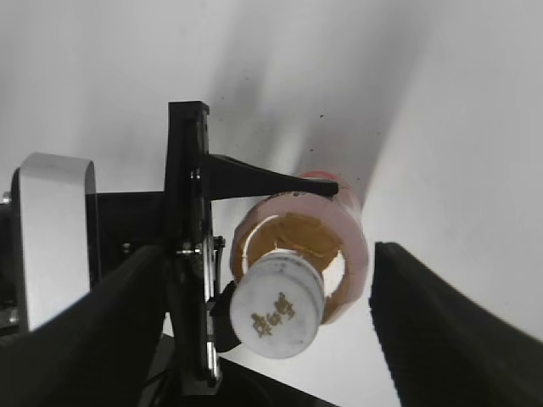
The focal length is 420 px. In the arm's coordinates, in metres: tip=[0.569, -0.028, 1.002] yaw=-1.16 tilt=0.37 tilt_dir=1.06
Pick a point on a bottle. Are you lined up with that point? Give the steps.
Bottle: pixel (299, 258)
Spot straight below the gripper: (276, 264)
Gap right in the picture ≈ 0.006 m
Gap up in the picture ≈ -0.001 m
Picture right, in the arm's axes = (cos(yaw), sin(yaw)) = (cos(-1.16), sin(-1.16)) = (0.399, -0.917)
Picture up, in the arm's axes = (-sin(yaw), cos(yaw)) = (0.917, 0.399)
Move = gap right × picture right + gap up × picture up = 0.006 × (0.399, -0.917) + (-0.001) × (0.917, 0.399) = (0.001, -0.006) m
Goal = tip + move = (0.569, -0.028) + (0.001, -0.006) = (0.570, -0.034) m
Distance to move = √(0.001² + (-0.006)²) = 0.006 m
Lined up (within 0.02 m)? 0.006 < 0.02, so yes
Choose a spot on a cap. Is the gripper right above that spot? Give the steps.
Cap: pixel (277, 300)
Spot straight below the gripper: (276, 264)
Gap right in the picture ≈ 0.001 m
Gap up in the picture ≈ -0.010 m
Picture right, in the arm's axes = (cos(yaw), sin(yaw)) = (cos(-1.16), sin(-1.16)) = (0.399, -0.917)
Picture up, in the arm's axes = (-sin(yaw), cos(yaw)) = (0.917, 0.399)
Move = gap right × picture right + gap up × picture up = 0.001 × (0.399, -0.917) + (-0.010) × (0.917, 0.399) = (-0.009, -0.005) m
Goal = tip + move = (0.569, -0.028) + (-0.009, -0.005) = (0.560, -0.033) m
Distance to move = √((-0.009)² + (-0.005)²) = 0.010 m
Lined up (within 0.02 m)? 0.010 < 0.02, so yes
